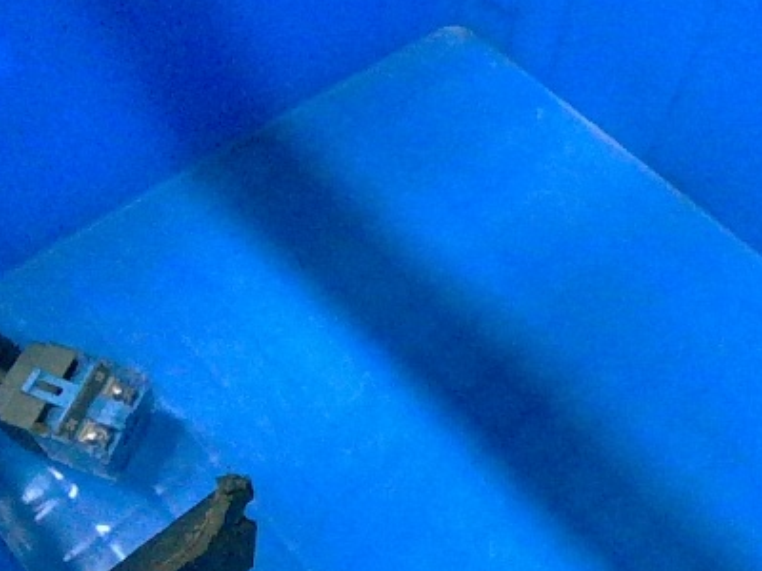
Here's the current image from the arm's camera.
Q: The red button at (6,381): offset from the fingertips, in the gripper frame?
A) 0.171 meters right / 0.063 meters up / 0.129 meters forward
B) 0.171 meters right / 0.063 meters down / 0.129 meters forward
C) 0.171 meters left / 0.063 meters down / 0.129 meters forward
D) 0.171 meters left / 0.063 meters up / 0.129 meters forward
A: C)
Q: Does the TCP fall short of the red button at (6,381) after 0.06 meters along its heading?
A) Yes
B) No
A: A)
